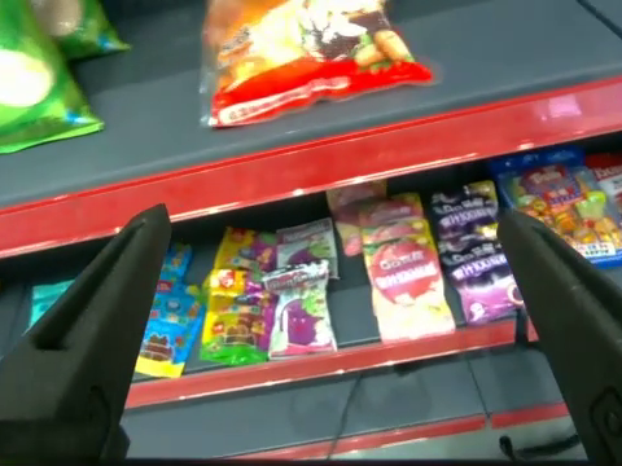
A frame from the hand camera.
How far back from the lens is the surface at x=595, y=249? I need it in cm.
It's 64.1 cm away.
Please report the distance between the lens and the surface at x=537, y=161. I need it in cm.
74.2 cm.
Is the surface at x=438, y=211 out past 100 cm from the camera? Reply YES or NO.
NO.
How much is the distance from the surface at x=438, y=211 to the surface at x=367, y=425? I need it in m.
Approximately 0.497 m.
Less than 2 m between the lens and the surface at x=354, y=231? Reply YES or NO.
YES.
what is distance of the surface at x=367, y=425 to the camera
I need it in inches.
36.2 in, roughly.
